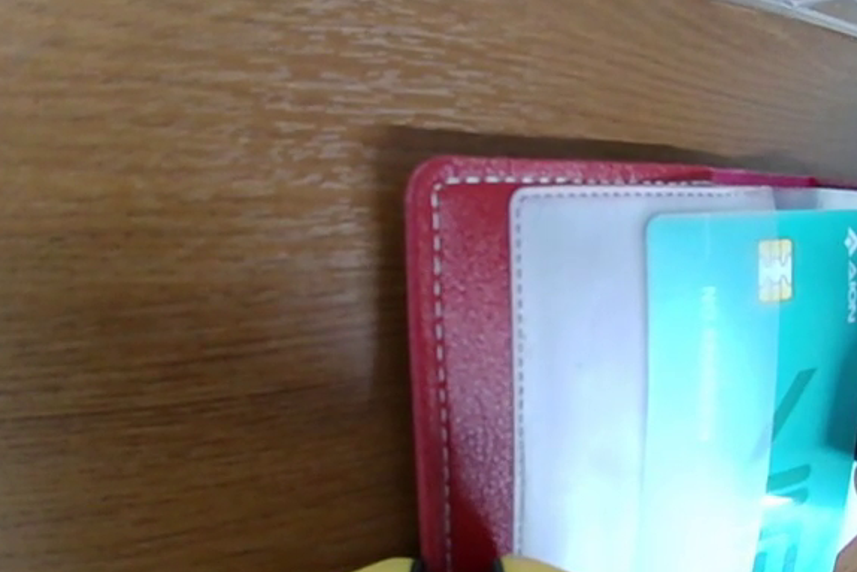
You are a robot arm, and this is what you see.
**Question:** In image coordinates, must the teal credit card move up or down to reach the red card holder at x=457, y=199?
**Answer:** up

**Question:** To get the teal credit card over to the red card holder at x=457, y=199, would it have to go right or left in the image?
**Answer:** left

